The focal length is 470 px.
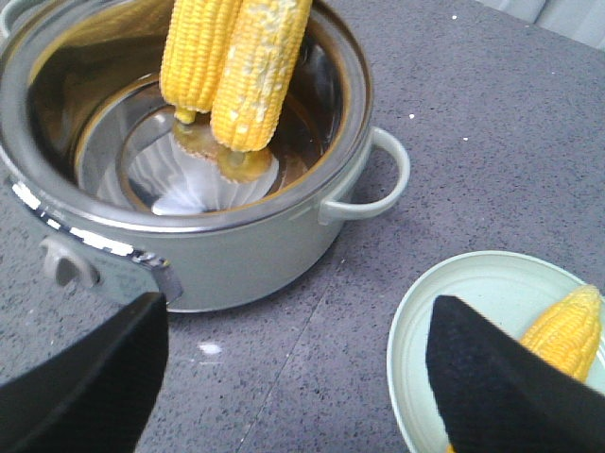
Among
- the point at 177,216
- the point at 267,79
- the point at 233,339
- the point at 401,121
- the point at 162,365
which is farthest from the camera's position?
the point at 401,121

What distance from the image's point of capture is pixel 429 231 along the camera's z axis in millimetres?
416

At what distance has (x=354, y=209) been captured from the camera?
10.76 inches

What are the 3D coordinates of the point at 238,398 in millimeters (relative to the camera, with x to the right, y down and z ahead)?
(-45, 131, 329)

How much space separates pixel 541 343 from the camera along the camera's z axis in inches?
12.91

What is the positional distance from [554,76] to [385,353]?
39.7cm

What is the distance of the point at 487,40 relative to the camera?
0.572m

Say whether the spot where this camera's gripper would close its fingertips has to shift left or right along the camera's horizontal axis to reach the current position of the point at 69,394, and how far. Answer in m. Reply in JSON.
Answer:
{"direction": "left", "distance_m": 0.036}

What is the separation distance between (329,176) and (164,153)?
6.42 inches

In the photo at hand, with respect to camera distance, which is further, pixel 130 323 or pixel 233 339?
pixel 233 339

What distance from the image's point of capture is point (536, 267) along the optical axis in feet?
1.246

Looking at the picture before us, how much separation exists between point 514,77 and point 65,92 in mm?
463

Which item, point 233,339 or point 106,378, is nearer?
point 106,378

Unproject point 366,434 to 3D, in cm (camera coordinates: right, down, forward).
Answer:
(4.3, 15.4, 32.5)

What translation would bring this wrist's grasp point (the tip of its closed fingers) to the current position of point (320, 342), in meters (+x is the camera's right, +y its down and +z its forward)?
(0.014, 0.069, 0.235)

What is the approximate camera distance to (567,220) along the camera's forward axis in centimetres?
43.8

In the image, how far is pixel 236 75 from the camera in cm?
32.4

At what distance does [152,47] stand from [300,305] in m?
0.233

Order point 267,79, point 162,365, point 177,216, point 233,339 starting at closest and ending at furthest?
point 162,365, point 177,216, point 267,79, point 233,339

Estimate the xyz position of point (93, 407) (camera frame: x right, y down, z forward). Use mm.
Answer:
(-35, 33, 79)

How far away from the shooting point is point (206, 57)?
33.4 centimetres

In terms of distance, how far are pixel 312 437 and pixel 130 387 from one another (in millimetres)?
258

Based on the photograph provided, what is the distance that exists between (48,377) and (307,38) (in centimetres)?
31.3

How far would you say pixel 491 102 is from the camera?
20.26 inches

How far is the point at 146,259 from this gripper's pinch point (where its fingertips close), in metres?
0.160

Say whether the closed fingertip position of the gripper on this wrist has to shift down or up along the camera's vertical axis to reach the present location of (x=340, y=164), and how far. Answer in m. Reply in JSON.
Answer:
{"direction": "up", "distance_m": 0.057}

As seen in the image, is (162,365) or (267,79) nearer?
(162,365)
